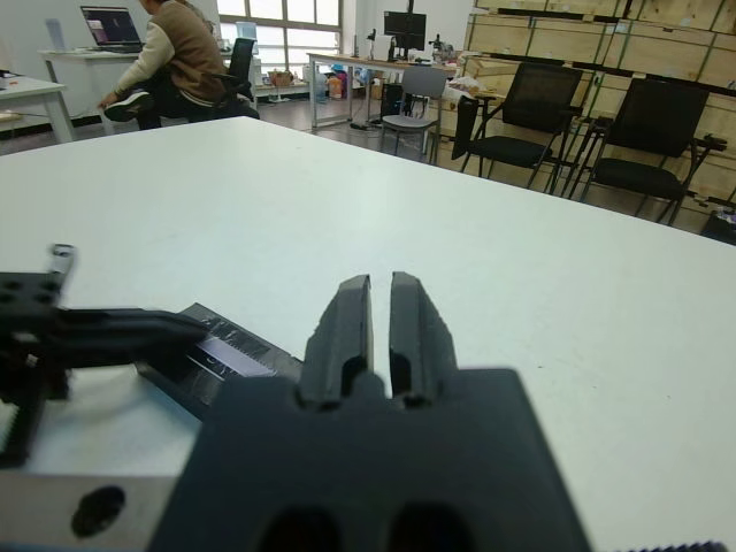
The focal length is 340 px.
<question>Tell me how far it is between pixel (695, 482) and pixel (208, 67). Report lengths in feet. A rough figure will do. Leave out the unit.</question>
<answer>9</answer>
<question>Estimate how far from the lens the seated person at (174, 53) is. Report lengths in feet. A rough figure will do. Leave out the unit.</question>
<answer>6</answer>
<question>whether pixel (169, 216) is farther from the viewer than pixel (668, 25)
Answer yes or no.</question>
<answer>No</answer>
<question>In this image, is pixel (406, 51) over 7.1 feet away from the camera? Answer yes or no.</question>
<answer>Yes</answer>
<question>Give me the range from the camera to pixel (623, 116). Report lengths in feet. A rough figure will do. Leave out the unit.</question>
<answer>6</answer>
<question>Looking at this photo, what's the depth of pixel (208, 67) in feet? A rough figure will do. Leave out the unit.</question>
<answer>7</answer>
